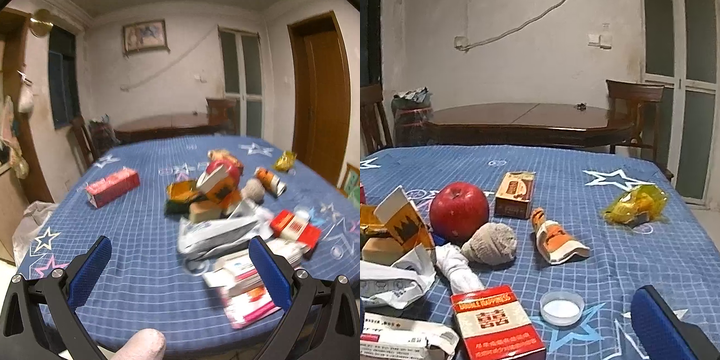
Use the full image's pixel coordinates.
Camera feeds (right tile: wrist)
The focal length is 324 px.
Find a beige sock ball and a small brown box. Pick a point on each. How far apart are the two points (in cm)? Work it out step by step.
Beige sock ball: pixel (491, 243), depth ≈ 36.0 cm
Small brown box: pixel (516, 193), depth ≈ 51.1 cm
Gap across the image ≈ 7.0 cm
Depth gap = 51.1 - 36.0 = 15.1 cm
Distance = √(gap across the image² + depth gap²) = √(7.0² + 15.1²) = 16.6 cm
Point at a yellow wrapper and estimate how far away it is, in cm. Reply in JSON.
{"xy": [638, 204], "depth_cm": 44.9}
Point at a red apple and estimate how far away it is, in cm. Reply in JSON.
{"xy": [459, 209], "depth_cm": 40.1}
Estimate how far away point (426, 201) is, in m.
0.55
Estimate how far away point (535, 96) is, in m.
2.35
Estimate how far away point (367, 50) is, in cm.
222.7
